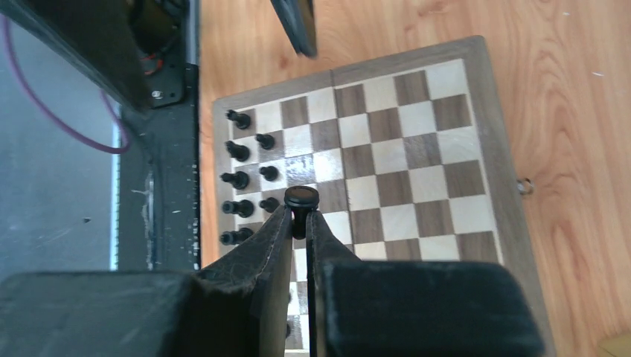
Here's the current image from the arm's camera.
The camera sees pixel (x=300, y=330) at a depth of 30 centimetres.
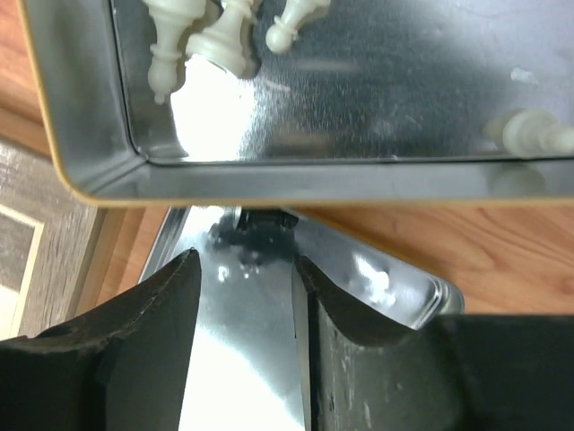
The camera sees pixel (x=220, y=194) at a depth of 14 centimetres.
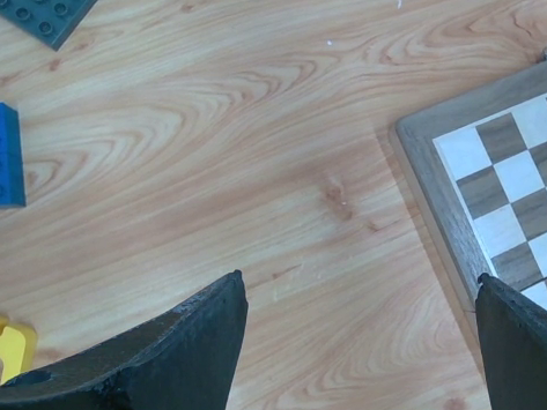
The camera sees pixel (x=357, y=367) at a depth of 34 centimetres.
